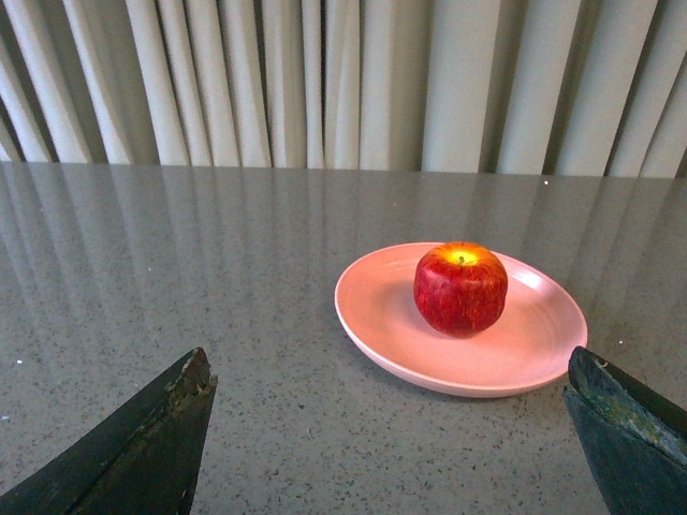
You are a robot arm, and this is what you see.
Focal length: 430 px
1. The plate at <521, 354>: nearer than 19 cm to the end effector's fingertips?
No.
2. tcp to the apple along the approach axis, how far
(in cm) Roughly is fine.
18 cm.
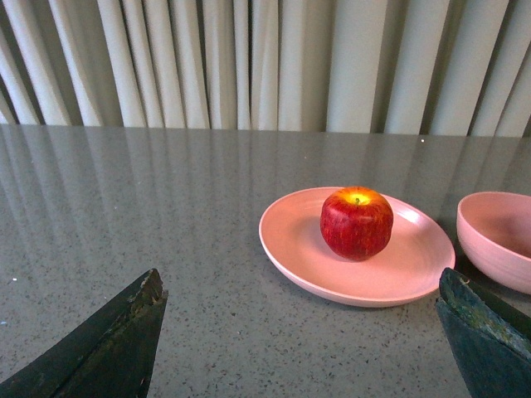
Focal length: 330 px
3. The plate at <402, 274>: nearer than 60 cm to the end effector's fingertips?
Yes.
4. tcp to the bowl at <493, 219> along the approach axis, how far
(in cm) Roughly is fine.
23 cm.
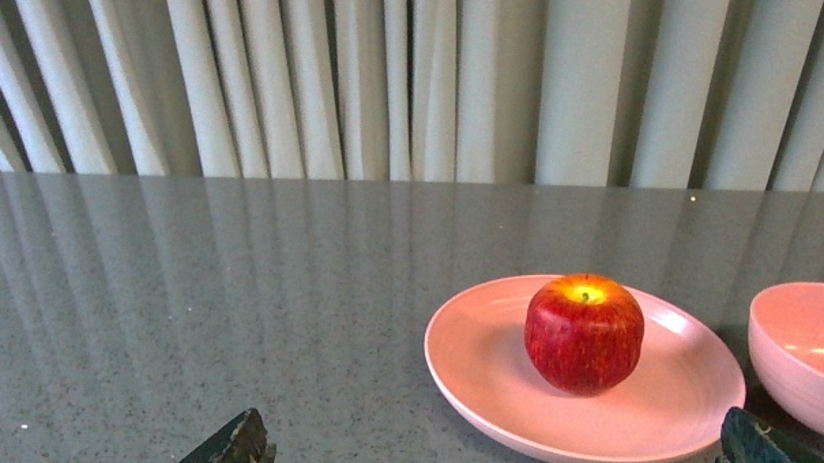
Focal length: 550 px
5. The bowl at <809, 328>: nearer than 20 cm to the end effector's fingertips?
No.
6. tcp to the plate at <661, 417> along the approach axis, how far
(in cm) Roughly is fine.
16 cm.
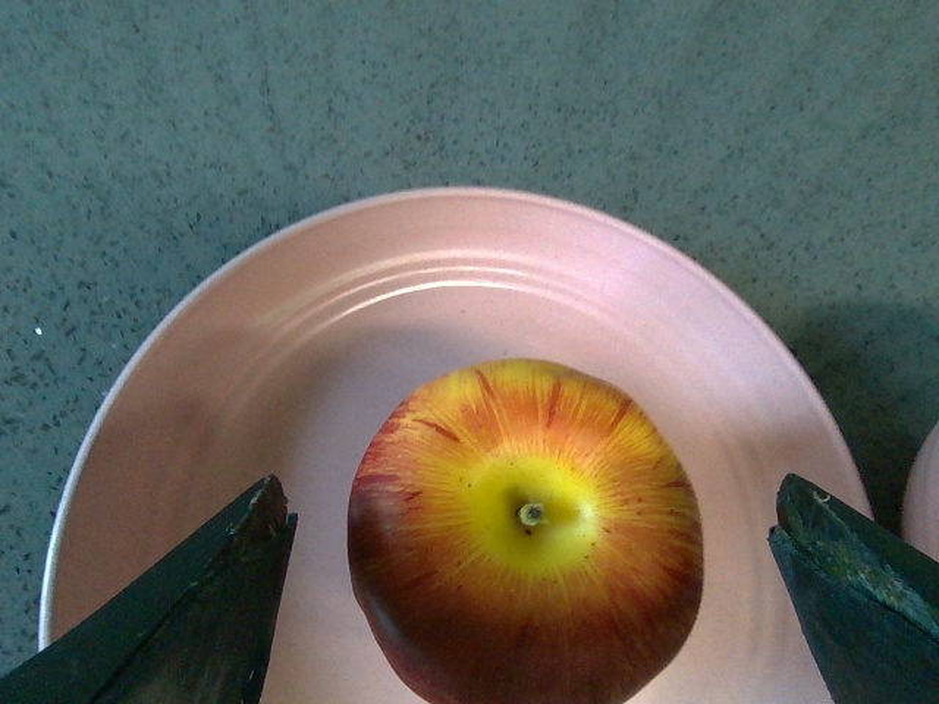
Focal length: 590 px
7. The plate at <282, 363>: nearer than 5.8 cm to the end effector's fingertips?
No.
